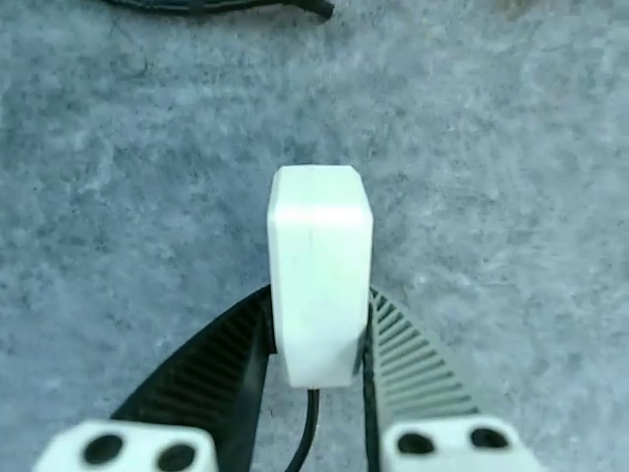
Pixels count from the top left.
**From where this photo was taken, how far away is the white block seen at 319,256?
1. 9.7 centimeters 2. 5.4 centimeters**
1. 9.7 centimeters

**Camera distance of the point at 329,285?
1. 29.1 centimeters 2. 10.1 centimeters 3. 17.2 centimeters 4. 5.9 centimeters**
2. 10.1 centimeters

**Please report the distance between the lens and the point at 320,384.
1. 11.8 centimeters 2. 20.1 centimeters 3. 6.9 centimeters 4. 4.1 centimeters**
1. 11.8 centimeters

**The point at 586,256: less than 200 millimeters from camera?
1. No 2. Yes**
2. Yes

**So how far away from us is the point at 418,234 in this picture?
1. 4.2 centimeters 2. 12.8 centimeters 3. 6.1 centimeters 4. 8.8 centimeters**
2. 12.8 centimeters

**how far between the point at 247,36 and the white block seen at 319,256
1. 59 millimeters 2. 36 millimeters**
1. 59 millimeters

